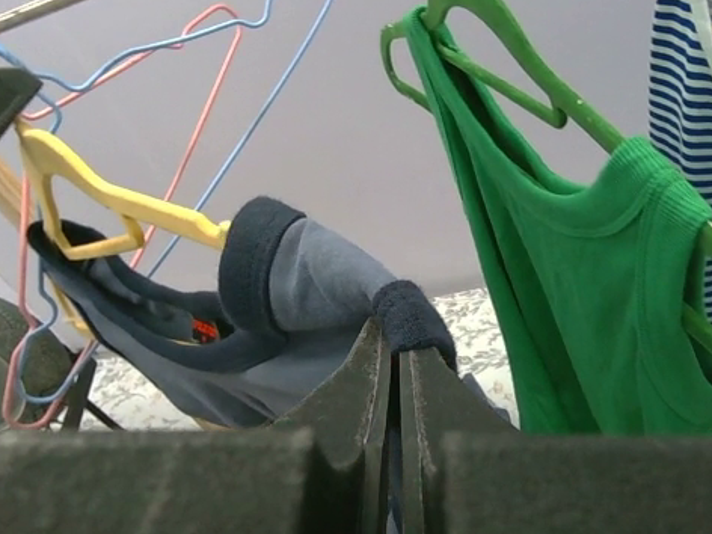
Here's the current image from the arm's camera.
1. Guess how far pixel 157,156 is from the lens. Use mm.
Looks like 844 millimetres.
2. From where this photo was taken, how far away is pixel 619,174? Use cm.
Maybe 22.8 centimetres.
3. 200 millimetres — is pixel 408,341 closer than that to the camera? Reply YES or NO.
YES
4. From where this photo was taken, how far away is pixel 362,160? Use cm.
79.2 centimetres.
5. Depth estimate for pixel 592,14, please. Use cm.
It's roughly 61.9 centimetres from the lens.
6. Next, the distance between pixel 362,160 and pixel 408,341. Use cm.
Looks like 68.9 centimetres.
